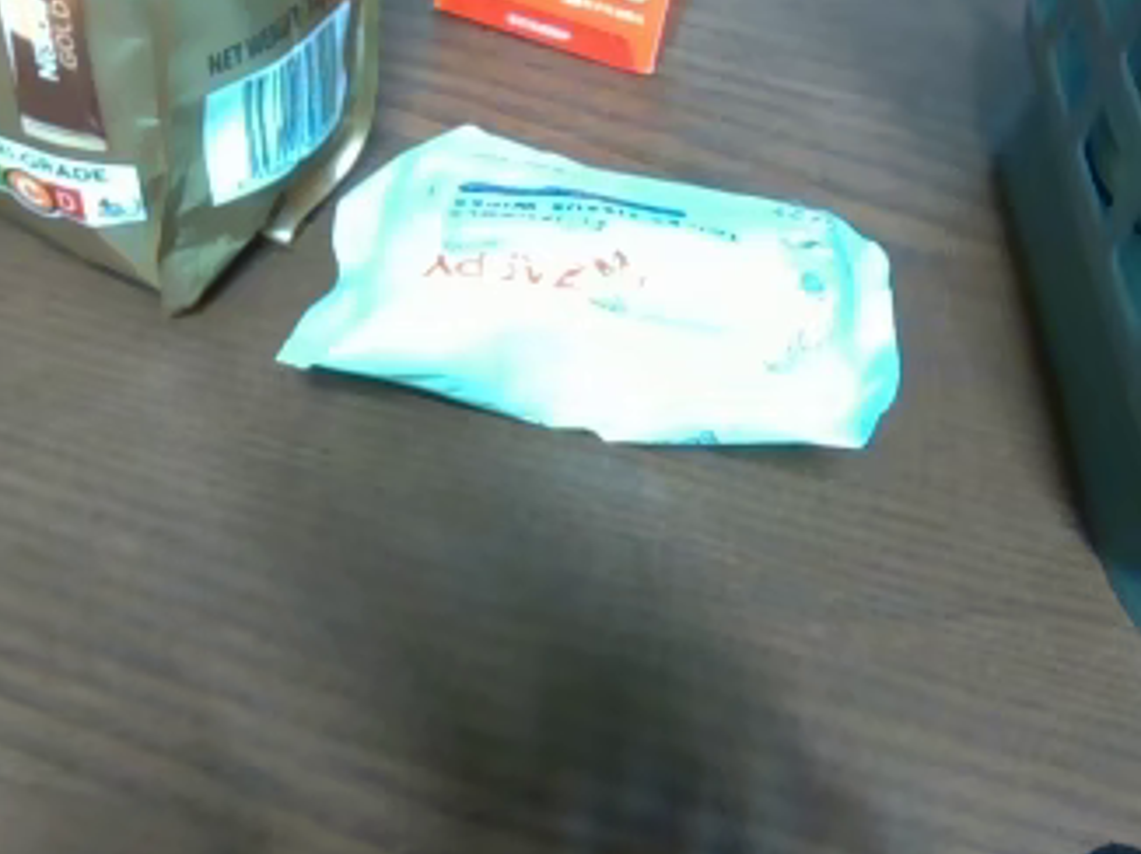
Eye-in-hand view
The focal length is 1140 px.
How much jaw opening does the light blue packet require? To grasp the light blue packet, the gripper must open about 58 mm.
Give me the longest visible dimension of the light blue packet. The physical length of the light blue packet comes to roughly 128 mm.
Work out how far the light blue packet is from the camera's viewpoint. The range from the camera to the light blue packet is 234 mm.
